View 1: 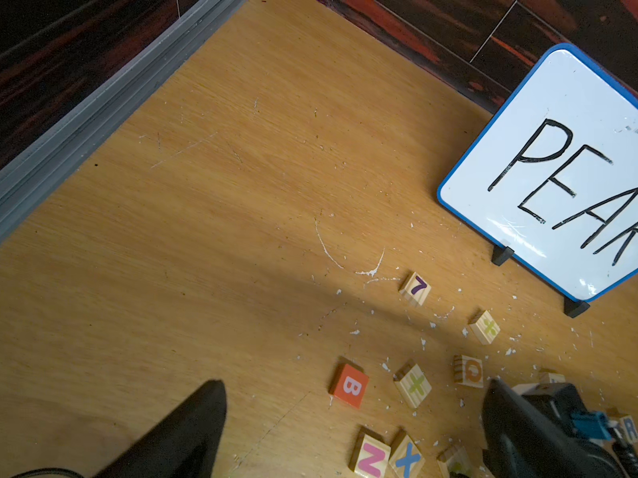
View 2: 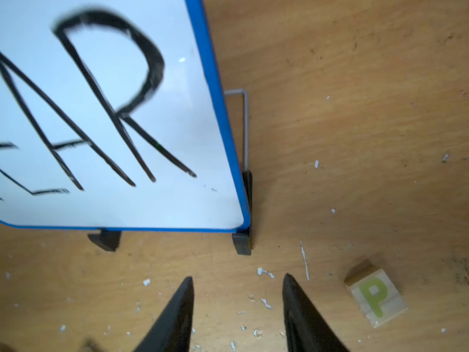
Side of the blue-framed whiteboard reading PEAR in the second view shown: left.
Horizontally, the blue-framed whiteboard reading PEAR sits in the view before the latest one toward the right.
